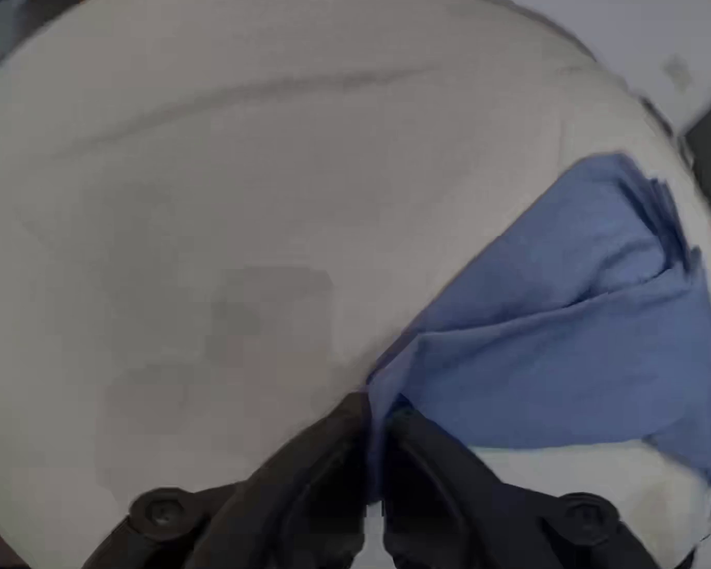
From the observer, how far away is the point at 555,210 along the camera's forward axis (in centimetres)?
18.4

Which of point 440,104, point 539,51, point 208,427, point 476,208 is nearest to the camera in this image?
point 208,427

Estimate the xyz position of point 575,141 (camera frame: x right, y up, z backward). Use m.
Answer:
(0.248, 0.162, -0.245)

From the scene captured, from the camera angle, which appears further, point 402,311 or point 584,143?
point 584,143

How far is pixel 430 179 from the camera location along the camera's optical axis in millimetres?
165

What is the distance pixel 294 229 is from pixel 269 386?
0.234ft

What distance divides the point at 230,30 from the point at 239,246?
9.52 inches

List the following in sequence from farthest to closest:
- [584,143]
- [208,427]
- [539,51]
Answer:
[539,51]
[584,143]
[208,427]

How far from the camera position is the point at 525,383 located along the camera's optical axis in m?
0.143

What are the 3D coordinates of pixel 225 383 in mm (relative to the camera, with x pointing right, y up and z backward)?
(-52, -39, -107)

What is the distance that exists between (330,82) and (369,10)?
0.207 meters

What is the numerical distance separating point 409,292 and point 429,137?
115 millimetres

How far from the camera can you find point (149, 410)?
0.095m

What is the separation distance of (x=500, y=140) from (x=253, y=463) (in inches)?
10.43

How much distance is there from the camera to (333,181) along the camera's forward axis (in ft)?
0.493

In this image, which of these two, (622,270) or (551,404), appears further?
(622,270)

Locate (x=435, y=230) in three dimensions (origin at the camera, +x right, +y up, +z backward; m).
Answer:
(0.043, 0.029, -0.153)

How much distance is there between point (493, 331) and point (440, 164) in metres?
0.108

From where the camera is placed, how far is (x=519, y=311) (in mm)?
150

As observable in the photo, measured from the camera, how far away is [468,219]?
0.529 feet

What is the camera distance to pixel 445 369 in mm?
140

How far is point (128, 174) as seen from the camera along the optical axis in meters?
0.127

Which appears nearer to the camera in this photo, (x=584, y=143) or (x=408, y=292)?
(x=408, y=292)
